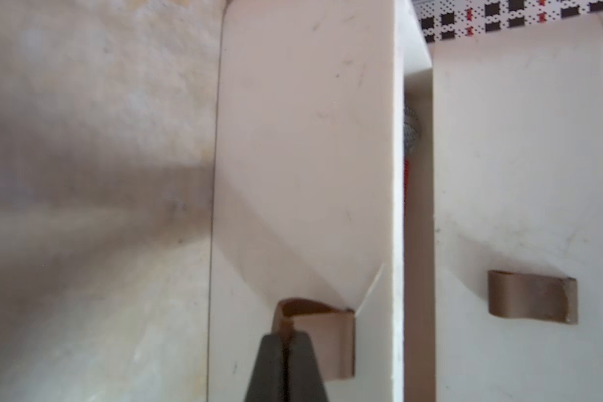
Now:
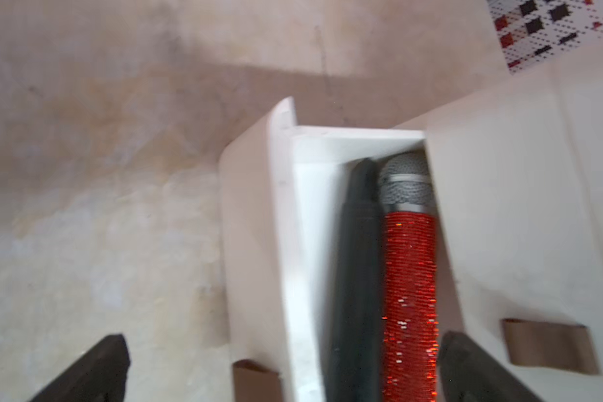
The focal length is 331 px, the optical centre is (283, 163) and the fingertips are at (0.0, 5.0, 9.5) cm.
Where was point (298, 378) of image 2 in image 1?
[395, 314]
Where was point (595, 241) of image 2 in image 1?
out of view
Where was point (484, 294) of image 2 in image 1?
[467, 245]
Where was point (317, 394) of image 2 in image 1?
[401, 334]
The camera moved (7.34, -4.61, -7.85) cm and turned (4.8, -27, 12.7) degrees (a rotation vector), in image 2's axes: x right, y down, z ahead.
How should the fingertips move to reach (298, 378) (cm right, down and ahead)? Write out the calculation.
Same point in image 1: (395, 314)
Lens distortion: small
With the camera's turn undone = (395, 314) rotated by (-4.8, 27, -12.7) degrees = (692, 355)
Disparity in x = 692 - 298 = 394 px
Pixels from centre = 692 - 283 = 409 px
Depth = (focal length * move right - pixels from centre * move ahead) / disparity = (331 * 7.34 - 409 * (-7.85)) / 394 = (2429.54 - (-3210.65)) / 394 = 5640.19 / 394 = 14.3 cm
Right of the camera ~ 0.6 cm
Down from the camera ~ 8.7 cm
From the fingertips = (right, down, depth) - fingertips = (0.6, 8.7, 14.3) - (0.0, 5.0, 9.5) = (0.6, 3.7, 4.8) cm
Between the fingers? no
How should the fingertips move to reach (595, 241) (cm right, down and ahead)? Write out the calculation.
Same point in image 1: out of view, so can't triangulate
Depth ~ 15.2 cm
Right of the camera ~ 14.4 cm
Down from the camera ~ 3.3 cm
From the fingertips = (right, down, depth) - fingertips = (14.4, 3.3, 15.2) - (0.0, 5.0, 9.5) = (14.4, -1.7, 5.7) cm
Between the fingers? no
